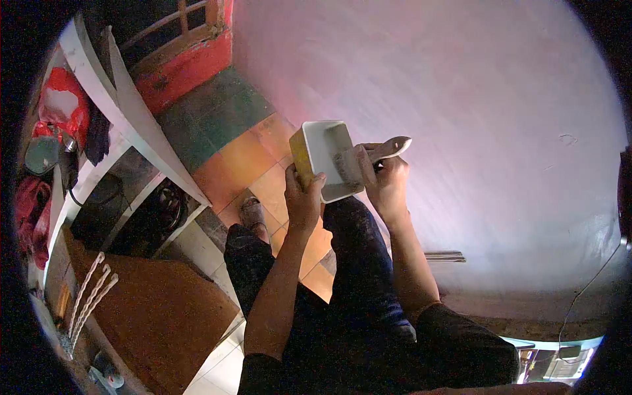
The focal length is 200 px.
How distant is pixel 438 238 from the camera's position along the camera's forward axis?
76.4 cm

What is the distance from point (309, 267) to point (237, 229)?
59.5cm

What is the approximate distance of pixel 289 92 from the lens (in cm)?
85.6

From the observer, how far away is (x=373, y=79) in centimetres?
53.0

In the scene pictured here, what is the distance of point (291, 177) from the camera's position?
1.241 feet

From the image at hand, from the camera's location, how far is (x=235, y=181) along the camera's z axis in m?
0.93

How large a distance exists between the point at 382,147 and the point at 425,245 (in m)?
0.74

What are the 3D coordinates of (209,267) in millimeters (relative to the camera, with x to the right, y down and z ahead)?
(-534, 325, 798)

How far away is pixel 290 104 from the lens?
91.6 cm

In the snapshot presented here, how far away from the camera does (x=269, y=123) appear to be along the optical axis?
102.0 centimetres

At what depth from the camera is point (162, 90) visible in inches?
29.37

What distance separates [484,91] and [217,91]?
1.20 m

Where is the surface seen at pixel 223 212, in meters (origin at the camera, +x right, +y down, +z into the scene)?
(-0.463, 0.065, 0.853)

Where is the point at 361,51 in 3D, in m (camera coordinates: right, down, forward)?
(0.112, -0.439, 0.482)

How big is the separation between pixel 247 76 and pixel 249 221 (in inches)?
32.03

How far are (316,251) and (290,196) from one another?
26.83 inches

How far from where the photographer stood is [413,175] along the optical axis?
0.68 m

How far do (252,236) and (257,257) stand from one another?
48 mm
